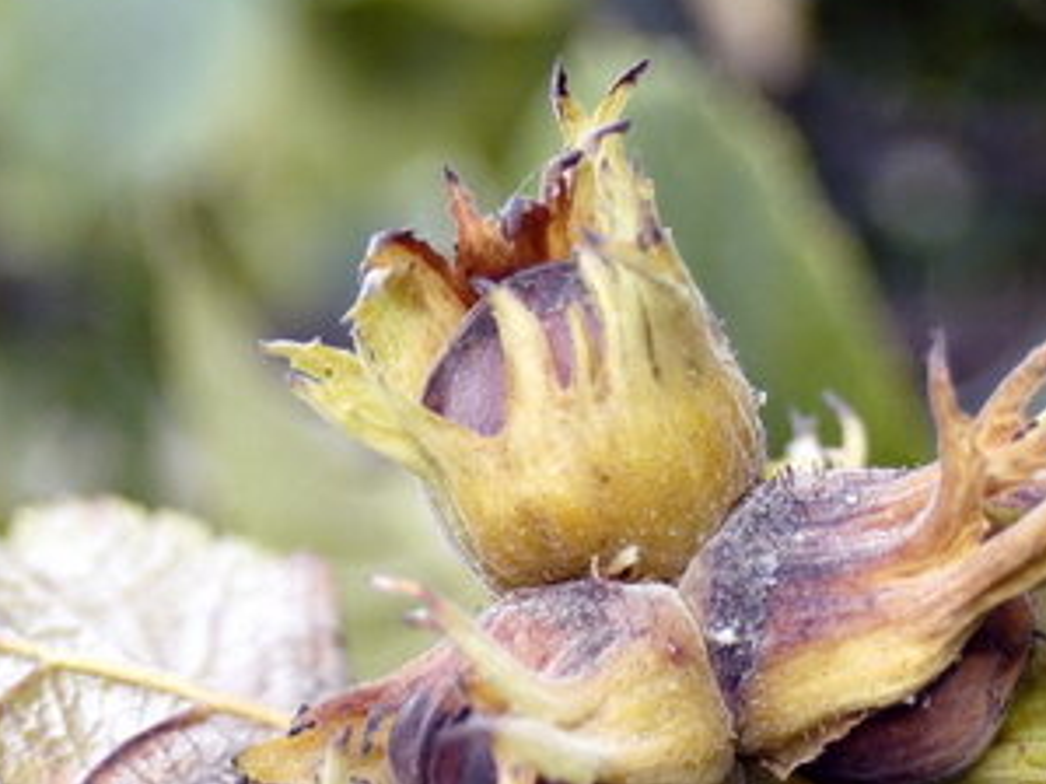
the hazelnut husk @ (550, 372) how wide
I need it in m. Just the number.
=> 0.026
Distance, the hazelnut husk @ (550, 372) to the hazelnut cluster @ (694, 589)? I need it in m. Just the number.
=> 0.015
